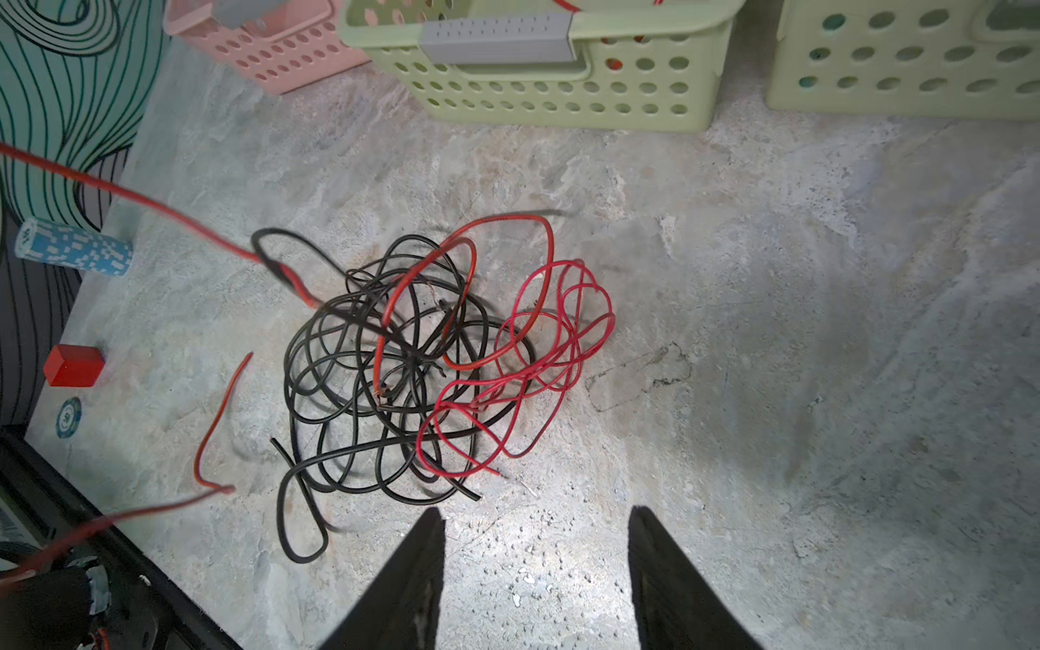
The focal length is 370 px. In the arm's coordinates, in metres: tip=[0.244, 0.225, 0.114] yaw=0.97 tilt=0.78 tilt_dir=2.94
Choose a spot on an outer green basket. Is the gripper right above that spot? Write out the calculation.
Outer green basket: pixel (641, 79)
Where the gripper would land: (603, 470)
Offset right in the image ≈ 0.035 m
Offset up in the image ≈ 0.173 m
Image right, in the arm's axes = (cos(yaw), sin(yaw)) = (cos(0.97), sin(0.97)) = (0.565, 0.825)
Image up, in the arm's axes = (-sin(yaw), cos(yaw)) = (-0.825, 0.565)
Move = offset right × image right + offset up × image up = 0.035 × (0.565, 0.825) + 0.173 × (-0.825, 0.565) = (-0.123, 0.127) m
Goal = tip + move = (0.244, 0.225) + (-0.123, 0.127) = (0.121, 0.352) m
Distance to move = √((-0.123)² + 0.127²) = 0.177 m
Lined up (within 0.02 m)? 0.177 ≥ 0.02, so no
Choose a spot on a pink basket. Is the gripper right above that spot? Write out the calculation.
Pink basket: pixel (287, 50)
Where the gripper would land: (603, 470)
Offset right in the image ≈ -0.242 m
Offset up in the image ≈ 0.305 m
Image right, in the arm's axes = (cos(yaw), sin(yaw)) = (cos(0.97), sin(0.97)) = (0.565, 0.825)
Image up, in the arm's axes = (-sin(yaw), cos(yaw)) = (-0.825, 0.565)
Move = offset right × image right + offset up × image up = -0.242 × (0.565, 0.825) + 0.305 × (-0.825, 0.565) = (-0.388, -0.027) m
Goal = tip + move = (0.244, 0.225) + (-0.388, -0.027) = (-0.144, 0.198) m
Distance to move = √((-0.388)² + (-0.027)²) = 0.389 m
Lined up (within 0.02 m)? 0.389 ≥ 0.02, so no
